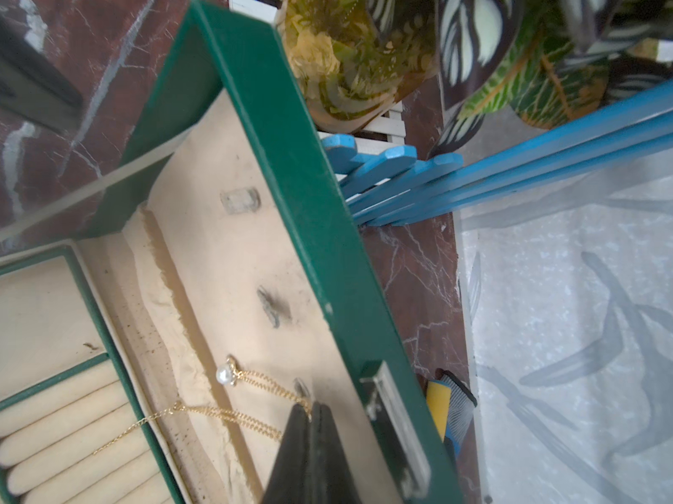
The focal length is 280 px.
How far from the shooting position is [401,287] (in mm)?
365

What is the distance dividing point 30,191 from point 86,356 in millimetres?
131

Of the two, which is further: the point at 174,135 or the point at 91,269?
the point at 91,269

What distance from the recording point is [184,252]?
0.469 ft

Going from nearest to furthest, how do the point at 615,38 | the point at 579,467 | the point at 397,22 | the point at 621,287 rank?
the point at 615,38
the point at 397,22
the point at 621,287
the point at 579,467

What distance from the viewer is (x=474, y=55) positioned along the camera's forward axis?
11.3cm

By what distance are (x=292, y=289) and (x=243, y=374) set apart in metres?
0.07

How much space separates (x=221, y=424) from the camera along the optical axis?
0.16m

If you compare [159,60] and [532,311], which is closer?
[159,60]

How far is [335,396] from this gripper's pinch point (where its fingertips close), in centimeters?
1.4

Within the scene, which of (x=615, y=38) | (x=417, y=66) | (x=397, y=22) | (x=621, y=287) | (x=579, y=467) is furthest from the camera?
(x=579, y=467)

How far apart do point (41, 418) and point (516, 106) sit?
31.8 cm

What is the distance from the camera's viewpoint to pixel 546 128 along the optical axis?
0.18 metres

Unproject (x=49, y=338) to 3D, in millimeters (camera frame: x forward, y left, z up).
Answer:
(154, 174, -49)

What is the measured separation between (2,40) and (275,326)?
0.10m

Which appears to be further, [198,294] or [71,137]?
[71,137]

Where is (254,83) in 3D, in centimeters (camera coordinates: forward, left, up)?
(7.7, 2.3, 4.4)

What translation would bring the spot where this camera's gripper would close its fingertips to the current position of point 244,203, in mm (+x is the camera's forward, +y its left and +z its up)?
(7, 25, 68)

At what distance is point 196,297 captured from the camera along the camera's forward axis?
5.93 inches

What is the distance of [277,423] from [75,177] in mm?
233

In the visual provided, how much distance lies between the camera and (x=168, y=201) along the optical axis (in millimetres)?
138

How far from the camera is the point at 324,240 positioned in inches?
3.20

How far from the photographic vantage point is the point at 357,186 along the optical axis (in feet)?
0.62

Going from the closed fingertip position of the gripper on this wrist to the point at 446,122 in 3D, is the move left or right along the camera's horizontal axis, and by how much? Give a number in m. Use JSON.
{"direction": "right", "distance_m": 0.069}

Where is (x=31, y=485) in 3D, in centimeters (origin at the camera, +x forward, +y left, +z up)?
(13.9, 16.9, -12.1)

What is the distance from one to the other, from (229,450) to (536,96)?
25.6cm

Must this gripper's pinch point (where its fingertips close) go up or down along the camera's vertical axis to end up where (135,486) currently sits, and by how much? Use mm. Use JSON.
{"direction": "down", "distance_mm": 86}
